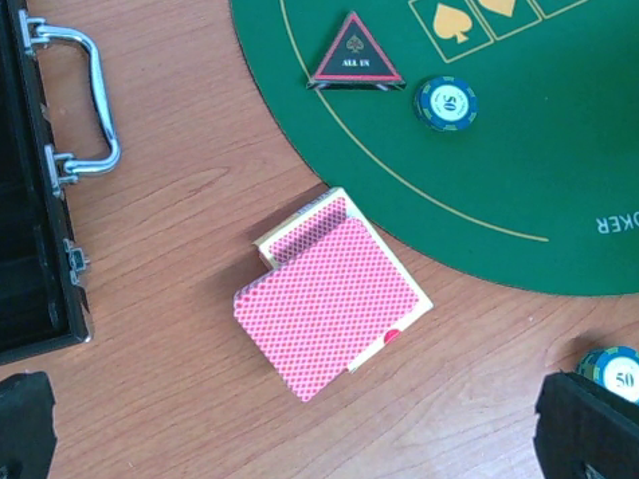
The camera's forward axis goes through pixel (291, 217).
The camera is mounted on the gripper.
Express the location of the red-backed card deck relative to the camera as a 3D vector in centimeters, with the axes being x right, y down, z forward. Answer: (2.2, 4.8, 29.7)
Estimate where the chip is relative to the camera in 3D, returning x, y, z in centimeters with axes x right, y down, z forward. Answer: (10.5, -7.7, 35.6)
